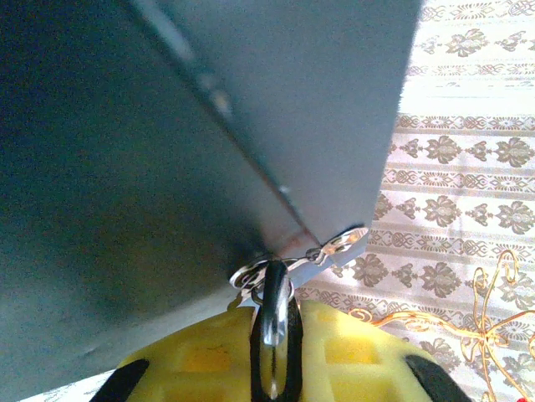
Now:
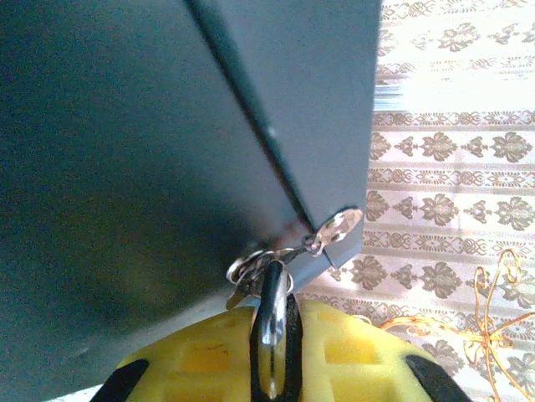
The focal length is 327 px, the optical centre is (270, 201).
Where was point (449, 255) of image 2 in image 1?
[449, 255]
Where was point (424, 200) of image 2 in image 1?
[427, 201]
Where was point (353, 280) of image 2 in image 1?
[354, 276]
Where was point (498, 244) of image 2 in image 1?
[498, 247]
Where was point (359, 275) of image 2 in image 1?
[360, 273]
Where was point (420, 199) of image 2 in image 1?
[423, 200]
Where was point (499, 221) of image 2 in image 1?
[500, 224]
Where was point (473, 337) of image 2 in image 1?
[470, 334]
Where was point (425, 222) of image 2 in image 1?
[428, 223]
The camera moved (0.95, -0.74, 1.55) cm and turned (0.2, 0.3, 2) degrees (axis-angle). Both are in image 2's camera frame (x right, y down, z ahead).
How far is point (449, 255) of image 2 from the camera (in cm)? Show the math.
Match in image 1: (449, 255)
Lens distortion: small
Corrected for the turn = (449, 255) rotated by (-0.2, -0.3, -2) degrees = (449, 250)
Shift in y = 250 - 255 = -5 px, too small to triangulate
Estimated depth ≈ 63.0 cm
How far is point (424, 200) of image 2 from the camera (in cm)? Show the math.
Match in image 1: (427, 201)
Lens distortion: small
Corrected for the turn = (427, 201) rotated by (-0.2, -0.3, -2) degrees = (425, 197)
Shift in y = 197 - 200 = -3 px, too small to triangulate
Estimated depth ≈ 67.3 cm
